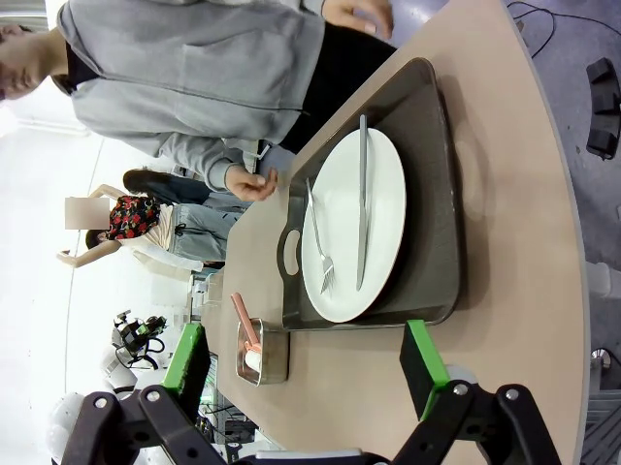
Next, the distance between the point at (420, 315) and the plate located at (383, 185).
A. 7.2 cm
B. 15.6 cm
B
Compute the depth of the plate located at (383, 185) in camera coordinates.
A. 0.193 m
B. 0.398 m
B
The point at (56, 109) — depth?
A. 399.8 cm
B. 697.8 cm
A
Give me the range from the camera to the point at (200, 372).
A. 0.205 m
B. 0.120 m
B
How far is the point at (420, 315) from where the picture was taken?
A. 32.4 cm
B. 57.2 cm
A
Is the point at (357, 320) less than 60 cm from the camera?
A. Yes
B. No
A
